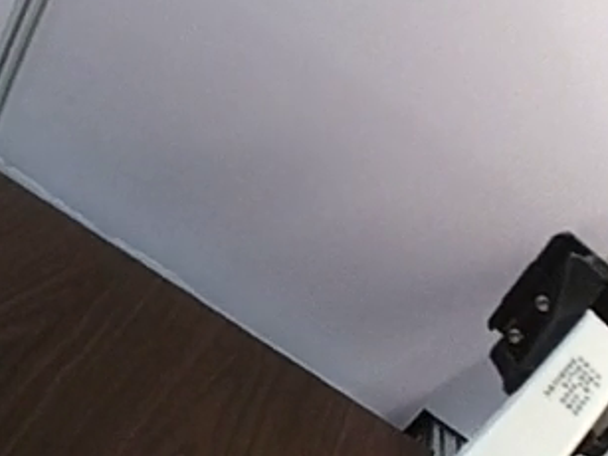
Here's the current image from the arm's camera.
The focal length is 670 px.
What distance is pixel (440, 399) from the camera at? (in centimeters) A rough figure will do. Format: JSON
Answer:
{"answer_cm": 84}
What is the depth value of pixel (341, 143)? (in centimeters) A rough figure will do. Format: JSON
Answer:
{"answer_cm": 78}
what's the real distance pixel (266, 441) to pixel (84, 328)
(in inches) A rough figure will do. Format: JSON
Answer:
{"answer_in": 8}
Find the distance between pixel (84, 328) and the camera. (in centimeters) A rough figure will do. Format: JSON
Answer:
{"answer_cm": 62}
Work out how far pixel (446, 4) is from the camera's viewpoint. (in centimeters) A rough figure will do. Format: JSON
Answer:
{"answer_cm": 71}
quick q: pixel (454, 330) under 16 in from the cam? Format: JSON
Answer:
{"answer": false}
